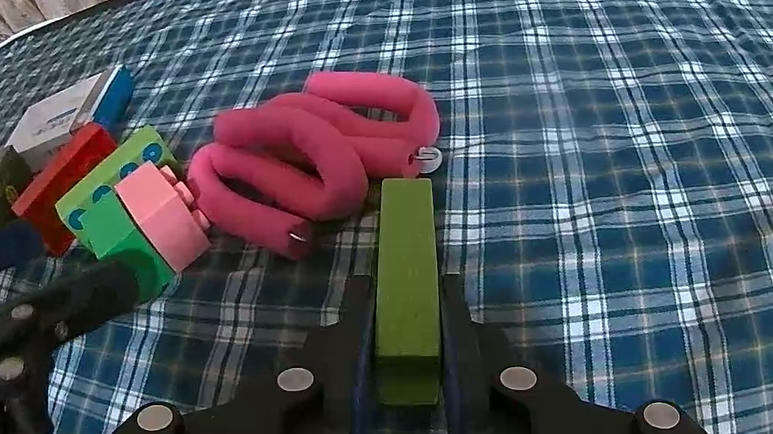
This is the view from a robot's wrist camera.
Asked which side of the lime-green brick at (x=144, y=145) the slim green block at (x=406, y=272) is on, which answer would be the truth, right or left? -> right
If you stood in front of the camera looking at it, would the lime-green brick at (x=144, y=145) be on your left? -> no
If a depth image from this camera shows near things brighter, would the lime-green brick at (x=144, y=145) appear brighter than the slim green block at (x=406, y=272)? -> no
